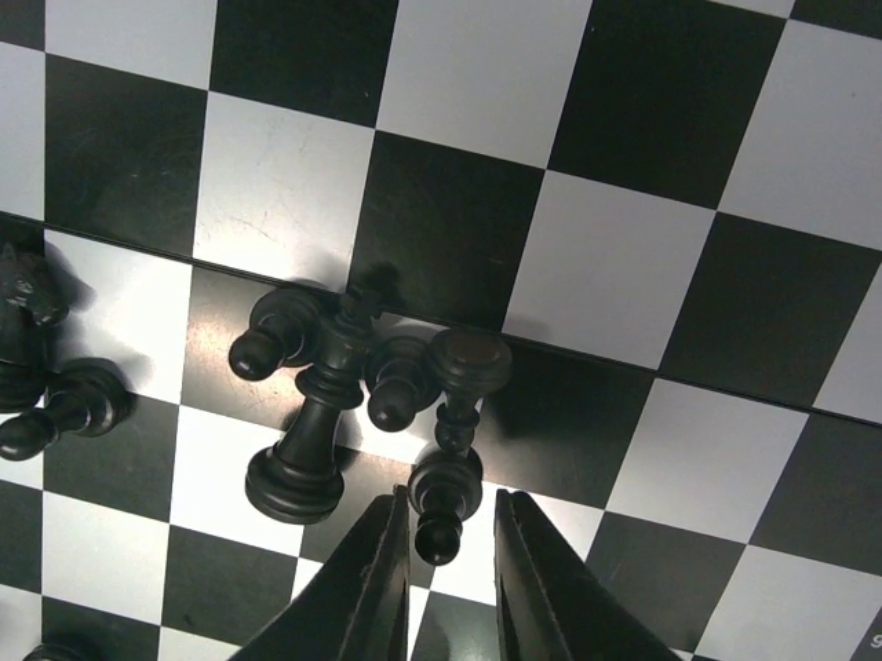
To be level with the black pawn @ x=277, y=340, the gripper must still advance 1 cm.
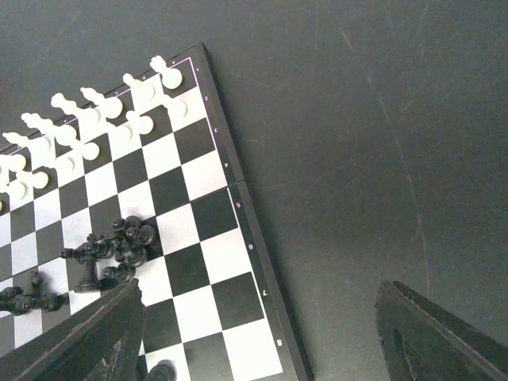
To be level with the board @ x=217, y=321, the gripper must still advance 8 cm.
